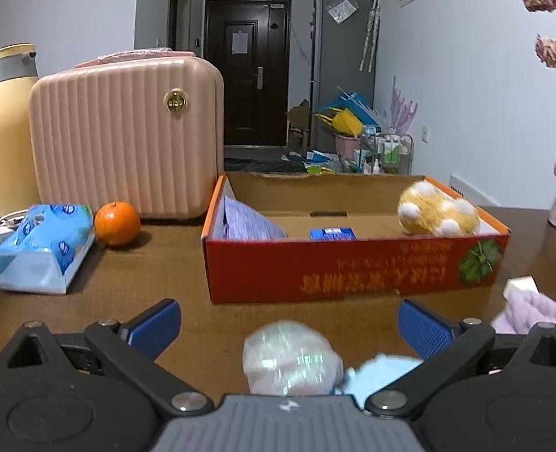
the pink suitcase near (128,141)–the yellow plush toy near (436,214) distance:
39.6cm.
farther from lens, the yellow plush toy near (436,214) or the blue tissue pack near (43,246):
The yellow plush toy.
depth at the purple cloth near (247,223):
36.5cm.
depth to the pink suitcase near (128,141):
42.0cm.
camera range to the red cardboard box near (352,273):
31.0cm.
range to the spot at pixel (277,298):
31.6cm.
farther of the yellow flask near (11,127) and the spot at pixel (421,239):
The yellow flask near (11,127).
farthest of the spot at pixel (299,81) and the spot at pixel (486,392):
The spot at pixel (299,81).
